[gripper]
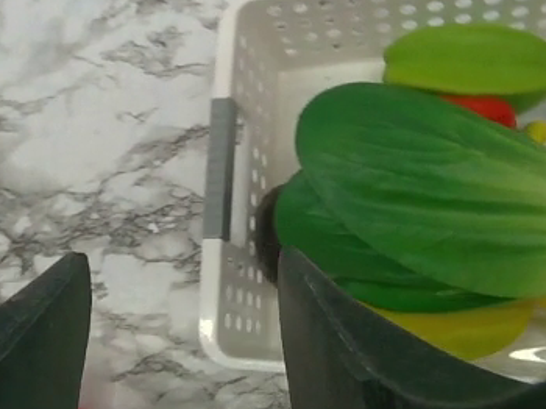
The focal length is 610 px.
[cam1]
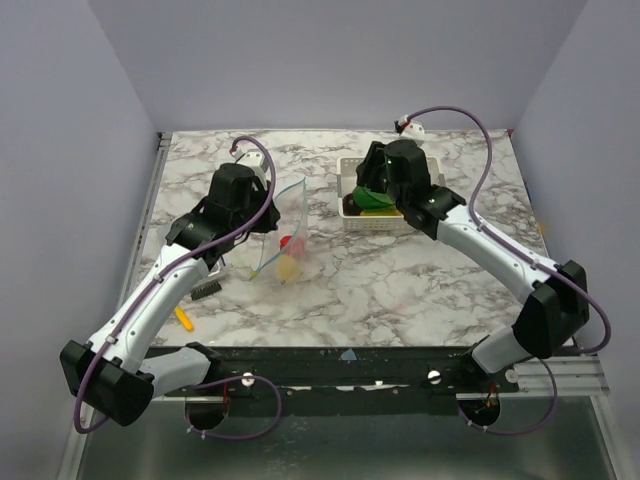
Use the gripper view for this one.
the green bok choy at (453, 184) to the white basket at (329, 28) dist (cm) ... 14.9
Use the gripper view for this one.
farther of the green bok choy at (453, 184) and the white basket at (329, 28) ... white basket
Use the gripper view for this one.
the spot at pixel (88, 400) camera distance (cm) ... 40.5
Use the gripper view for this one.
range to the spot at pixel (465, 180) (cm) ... 27.1
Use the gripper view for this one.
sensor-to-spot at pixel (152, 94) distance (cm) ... 45.3
